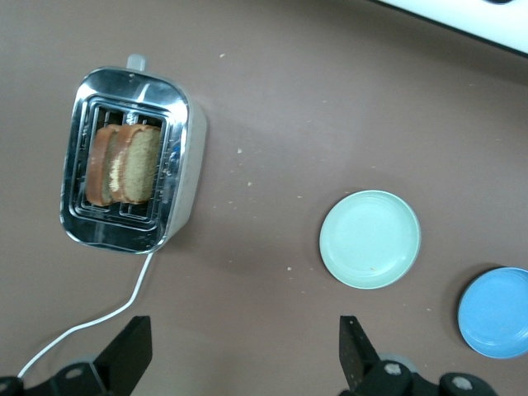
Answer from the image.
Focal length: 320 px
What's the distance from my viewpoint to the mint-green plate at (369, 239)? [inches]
Approximately 25.1 in.
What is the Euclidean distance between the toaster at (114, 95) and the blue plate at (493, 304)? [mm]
They're about 808 mm apart.
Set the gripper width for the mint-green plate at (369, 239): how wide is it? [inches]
Close to 7.9 in.
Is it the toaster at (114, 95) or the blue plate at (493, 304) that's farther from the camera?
My answer is the blue plate.
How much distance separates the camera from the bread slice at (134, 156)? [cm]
The camera is 40.5 cm from the bread slice at (134, 156).
